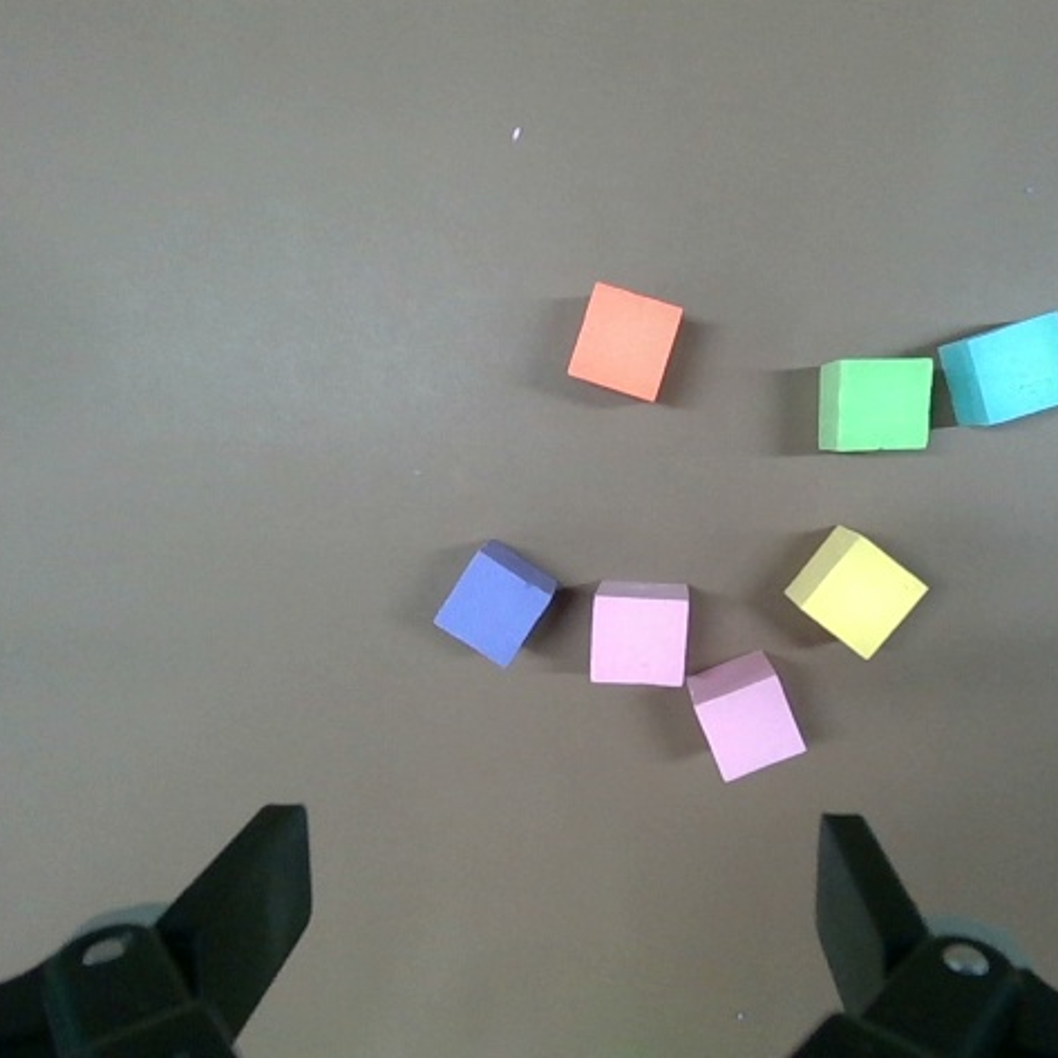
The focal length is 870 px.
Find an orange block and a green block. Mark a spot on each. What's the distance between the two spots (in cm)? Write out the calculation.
Orange block: pixel (629, 329), depth ≈ 56.0 cm
Green block: pixel (873, 397), depth ≈ 56.3 cm
Difference in the image plane ≈ 16.4 cm
Depth difference = 56.3 - 56.0 = 0.3 cm
Distance = √(difference in the image plane² + depth difference²) = √(16.4² + 0.3²) = 16.4 cm
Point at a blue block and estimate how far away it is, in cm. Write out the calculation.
Position in the image: (502, 598)
Edges: (467, 646), (524, 560)
Size in the image = √((524 - 467)² + (646 - 560)²) = 103 px
Actual size ≈ 7.0 cm
Distance from the camera = focal length · actual size / size in the image = 870 · 7.0 / 103 = 59.1 cm
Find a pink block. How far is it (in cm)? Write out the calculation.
Position in the image: (739, 701)
Edges: (725, 665), (764, 765)
Size in the image = √((764 - 725)² + (765 - 665)²) = 107 px
Actual size ≈ 7.5 cm
Distance from the camera = focal length · actual size / size in the image = 870 · 7.5 / 107 = 61.0 cm
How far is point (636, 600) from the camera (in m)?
0.582
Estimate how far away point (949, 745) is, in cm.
65.3
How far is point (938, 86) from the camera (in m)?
0.595
